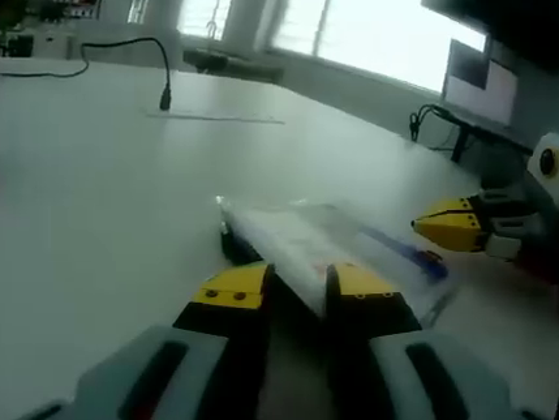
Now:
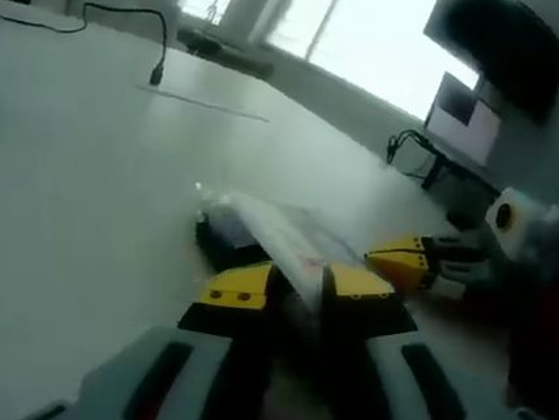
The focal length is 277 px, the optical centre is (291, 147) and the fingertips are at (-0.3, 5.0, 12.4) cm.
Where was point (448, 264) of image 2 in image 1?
[500, 220]
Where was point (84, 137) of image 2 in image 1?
[101, 172]
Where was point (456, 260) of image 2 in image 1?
[507, 215]
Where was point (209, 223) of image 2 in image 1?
[232, 234]
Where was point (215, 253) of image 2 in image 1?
[242, 260]
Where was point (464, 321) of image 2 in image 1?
[519, 282]
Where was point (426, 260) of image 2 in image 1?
[477, 219]
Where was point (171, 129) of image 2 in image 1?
[188, 149]
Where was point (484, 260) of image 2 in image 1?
[533, 213]
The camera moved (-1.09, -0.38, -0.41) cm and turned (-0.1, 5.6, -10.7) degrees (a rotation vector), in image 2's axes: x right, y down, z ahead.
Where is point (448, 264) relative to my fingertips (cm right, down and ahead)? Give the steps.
Match in image 1: (500, 220)
Lens distortion: too large to triangulate
Depth by eye ≈ 20.5 cm
Right of the camera ≈ 14.3 cm
Down from the camera ≈ 10.5 cm
Offset = (right, down, depth) − fingertips = (14.3, 10.5, 20.5) − (-0.3, 5.0, 12.4) = (14.6, 5.5, 8.1) cm
Is that point where the fingertips would close? no
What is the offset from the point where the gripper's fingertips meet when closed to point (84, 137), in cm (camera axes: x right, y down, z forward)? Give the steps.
Match in image 1: (101, 172)
Lens distortion: too large to triangulate
Depth by eye ≈ 21.6 cm
Right of the camera ≈ -20.4 cm
Down from the camera ≈ -1.0 cm
Offset = (right, down, depth) − fingertips = (-20.4, -1.0, 21.6) − (-0.3, 5.0, 12.4) = (-20.1, -6.0, 9.2) cm
Is that point where the fingertips would close? no
